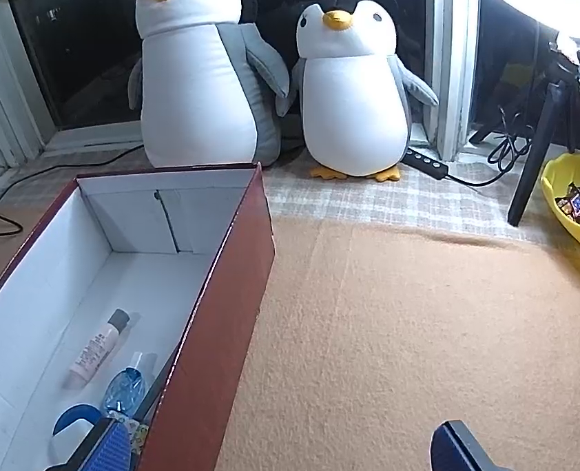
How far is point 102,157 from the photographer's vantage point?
63.4cm

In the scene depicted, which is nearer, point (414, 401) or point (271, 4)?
point (414, 401)

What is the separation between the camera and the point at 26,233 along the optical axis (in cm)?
50.4

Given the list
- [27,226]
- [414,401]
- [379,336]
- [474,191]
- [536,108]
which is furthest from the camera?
[27,226]

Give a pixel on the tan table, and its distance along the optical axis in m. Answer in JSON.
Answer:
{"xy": [416, 381], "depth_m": 0.292}

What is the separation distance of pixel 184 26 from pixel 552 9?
1.202ft

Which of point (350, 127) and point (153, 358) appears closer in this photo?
point (153, 358)

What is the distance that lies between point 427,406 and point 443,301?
0.103 m

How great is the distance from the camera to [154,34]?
0.428m

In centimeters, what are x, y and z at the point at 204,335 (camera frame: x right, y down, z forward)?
(-5.0, 5.8, 24.1)

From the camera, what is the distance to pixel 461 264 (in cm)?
37.9

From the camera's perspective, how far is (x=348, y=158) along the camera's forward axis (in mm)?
468

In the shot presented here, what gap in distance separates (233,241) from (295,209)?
7.34 inches

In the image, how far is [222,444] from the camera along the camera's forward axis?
268 millimetres

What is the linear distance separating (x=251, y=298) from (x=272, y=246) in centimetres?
7.7

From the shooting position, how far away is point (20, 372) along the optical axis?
0.297 m

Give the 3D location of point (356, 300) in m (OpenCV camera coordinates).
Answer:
(0.057, 0.055, 0.357)

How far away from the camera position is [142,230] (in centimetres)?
41.2
